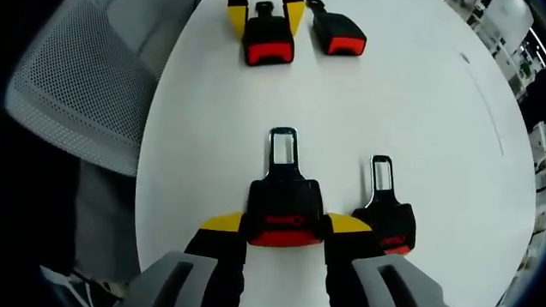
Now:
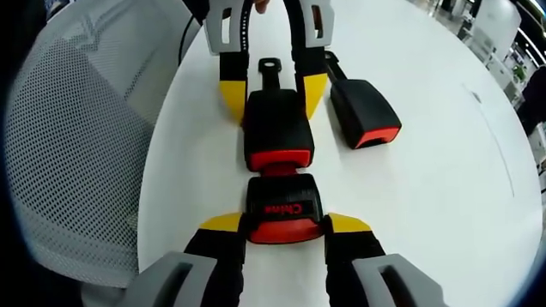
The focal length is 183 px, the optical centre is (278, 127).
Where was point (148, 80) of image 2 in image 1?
[167, 22]
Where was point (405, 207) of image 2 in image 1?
[377, 106]
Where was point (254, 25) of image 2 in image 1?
out of view
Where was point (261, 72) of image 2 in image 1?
[257, 10]
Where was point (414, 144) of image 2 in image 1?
[387, 65]
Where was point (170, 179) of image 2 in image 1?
[182, 79]
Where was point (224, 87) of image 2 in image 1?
[231, 11]
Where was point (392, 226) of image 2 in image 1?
[364, 118]
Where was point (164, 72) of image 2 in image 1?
[180, 18]
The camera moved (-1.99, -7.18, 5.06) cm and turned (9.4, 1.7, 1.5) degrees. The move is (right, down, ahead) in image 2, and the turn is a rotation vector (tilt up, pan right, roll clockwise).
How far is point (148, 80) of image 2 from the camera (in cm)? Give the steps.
Same point in image 1: (167, 22)
Lens distortion: too large to triangulate
Depth by eye ≈ 21.1 cm
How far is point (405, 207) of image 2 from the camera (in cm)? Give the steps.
Same point in image 1: (377, 106)
Lens distortion: too large to triangulate
Depth by eye ≈ 13.1 cm
